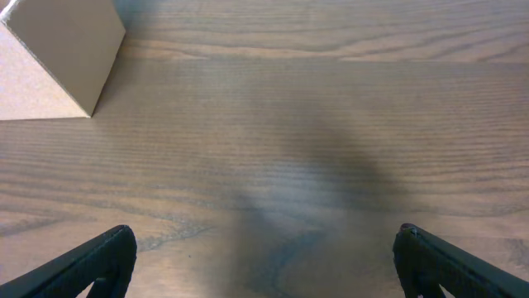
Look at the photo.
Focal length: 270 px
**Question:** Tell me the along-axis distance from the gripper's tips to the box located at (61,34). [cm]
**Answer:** 15.8 cm.

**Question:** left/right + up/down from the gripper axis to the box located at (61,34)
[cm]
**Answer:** Left: 16.2 cm, up: 6.5 cm.

